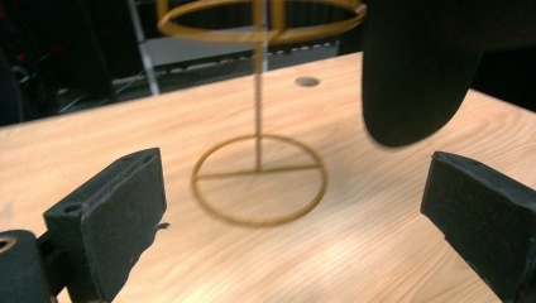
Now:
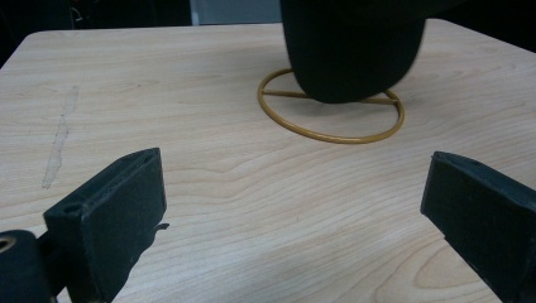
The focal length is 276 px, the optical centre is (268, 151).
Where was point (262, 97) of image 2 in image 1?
[195, 183]
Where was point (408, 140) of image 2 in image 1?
[329, 207]
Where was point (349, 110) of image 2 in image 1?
[277, 181]
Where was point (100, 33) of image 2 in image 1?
[37, 127]
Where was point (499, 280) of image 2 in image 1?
on the gripper
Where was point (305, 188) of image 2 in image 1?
[233, 285]
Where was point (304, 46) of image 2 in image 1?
moved
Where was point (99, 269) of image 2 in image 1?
on the gripper
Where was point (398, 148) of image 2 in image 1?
[320, 218]
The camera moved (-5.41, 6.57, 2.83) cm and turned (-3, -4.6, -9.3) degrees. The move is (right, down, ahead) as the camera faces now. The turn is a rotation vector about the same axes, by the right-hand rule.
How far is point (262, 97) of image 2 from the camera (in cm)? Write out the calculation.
Same point in image 1: (195, 183)
Lens distortion: small
Corrected for the turn = (195, 183) rotated by (3, 4.6, 9.3) degrees = (215, 158)
Shift in y = 158 - 97 = 61 px
Pixels from centre = 158 - 151 = 7 px
Depth = (focal length × move down - pixels from centre × move ahead) / shift = (276 × 6.57 - 7 × 2.83) / 61 = (1813.32 - 19.81) / 61 = 1793.51 / 61 = 29.4 cm
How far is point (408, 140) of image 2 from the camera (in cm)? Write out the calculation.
Same point in image 1: (329, 207)
Lens distortion: small
Corrected for the turn = (329, 207) rotated by (3, 4.6, 9.3) degrees = (343, 204)
Shift in x = 343 - 408 = -65 px
Pixels from centre = 343 - 268 = 75 px
Depth = (focal length × move right - pixels from centre × move ahead) / shift = (276 × (-5.41) - 75 × 2.83) / (-65) = (-1493.16 - 212.25) / (-65) = -1705.41 / (-65) = 26.2 cm
